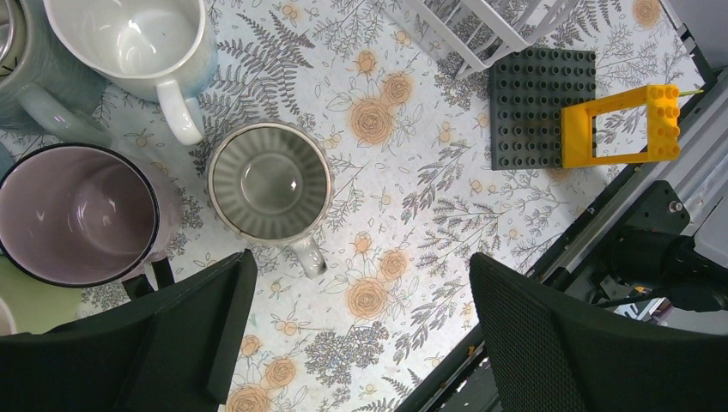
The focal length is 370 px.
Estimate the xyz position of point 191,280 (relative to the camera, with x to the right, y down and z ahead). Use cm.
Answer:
(-5.2, 2.1, 10.9)

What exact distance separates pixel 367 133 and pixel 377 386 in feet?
0.825

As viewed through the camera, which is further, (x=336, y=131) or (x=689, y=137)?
(x=689, y=137)

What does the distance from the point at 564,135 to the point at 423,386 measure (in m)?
0.307

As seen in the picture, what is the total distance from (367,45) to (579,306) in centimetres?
32.2

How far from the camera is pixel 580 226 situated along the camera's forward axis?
0.429 m

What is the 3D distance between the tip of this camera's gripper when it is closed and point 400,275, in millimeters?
229

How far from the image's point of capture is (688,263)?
334 mm

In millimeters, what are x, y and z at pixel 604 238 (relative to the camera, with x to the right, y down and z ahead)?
(278, 33, 425)

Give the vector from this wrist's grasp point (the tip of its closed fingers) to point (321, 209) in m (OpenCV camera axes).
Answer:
(-0.030, -0.019, 0.121)

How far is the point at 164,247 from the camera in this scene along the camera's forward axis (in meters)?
0.286

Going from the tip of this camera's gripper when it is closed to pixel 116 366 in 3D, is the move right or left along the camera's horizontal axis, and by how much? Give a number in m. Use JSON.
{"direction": "left", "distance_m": 0.044}

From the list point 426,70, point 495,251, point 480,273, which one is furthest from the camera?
point 495,251

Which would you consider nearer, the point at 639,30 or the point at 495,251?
the point at 495,251

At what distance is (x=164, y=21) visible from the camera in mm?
307

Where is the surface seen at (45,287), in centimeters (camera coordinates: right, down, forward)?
(-22.2, 5.4, 25.3)

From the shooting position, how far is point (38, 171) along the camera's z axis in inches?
9.03

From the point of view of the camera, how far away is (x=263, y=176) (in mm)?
332

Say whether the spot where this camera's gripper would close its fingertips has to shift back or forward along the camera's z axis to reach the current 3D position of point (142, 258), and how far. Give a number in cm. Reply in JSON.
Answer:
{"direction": "forward", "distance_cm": 8.3}

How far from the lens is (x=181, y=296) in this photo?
94 mm

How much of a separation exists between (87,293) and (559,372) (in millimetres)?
353

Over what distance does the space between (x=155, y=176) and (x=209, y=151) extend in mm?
70

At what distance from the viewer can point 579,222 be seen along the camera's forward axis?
1.405 ft

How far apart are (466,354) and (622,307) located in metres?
0.204

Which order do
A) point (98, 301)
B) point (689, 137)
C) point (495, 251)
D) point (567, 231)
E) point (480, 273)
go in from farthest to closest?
point (689, 137), point (567, 231), point (495, 251), point (98, 301), point (480, 273)

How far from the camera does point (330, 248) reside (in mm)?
351
